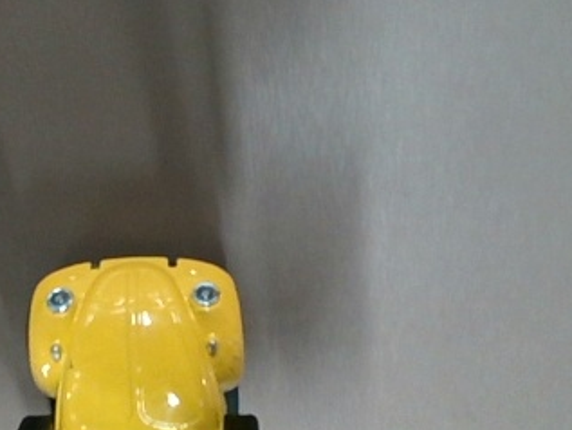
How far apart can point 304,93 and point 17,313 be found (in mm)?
85

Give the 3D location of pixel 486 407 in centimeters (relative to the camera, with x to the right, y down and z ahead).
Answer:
(4.9, 4.7, 18.2)

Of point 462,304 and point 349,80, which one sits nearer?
point 349,80

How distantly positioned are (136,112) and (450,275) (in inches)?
3.18

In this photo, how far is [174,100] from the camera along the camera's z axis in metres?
0.148

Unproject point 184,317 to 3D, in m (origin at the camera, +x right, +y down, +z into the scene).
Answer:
(-0.021, 0.021, 0.142)

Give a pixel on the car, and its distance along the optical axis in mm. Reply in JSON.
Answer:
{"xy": [132, 427], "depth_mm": 134}

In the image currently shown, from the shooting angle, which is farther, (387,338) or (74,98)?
(387,338)

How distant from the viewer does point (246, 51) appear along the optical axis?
0.145 m

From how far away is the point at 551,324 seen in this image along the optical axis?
17.6 cm

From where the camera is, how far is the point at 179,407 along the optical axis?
5.37 inches

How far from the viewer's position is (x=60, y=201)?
15.3cm

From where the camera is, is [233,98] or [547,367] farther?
[547,367]

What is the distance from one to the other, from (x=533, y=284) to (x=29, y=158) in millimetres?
119

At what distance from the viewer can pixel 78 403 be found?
0.134 meters

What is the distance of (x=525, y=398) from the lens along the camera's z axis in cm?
18.3

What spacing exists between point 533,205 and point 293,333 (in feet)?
0.201

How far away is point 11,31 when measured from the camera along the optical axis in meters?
0.139
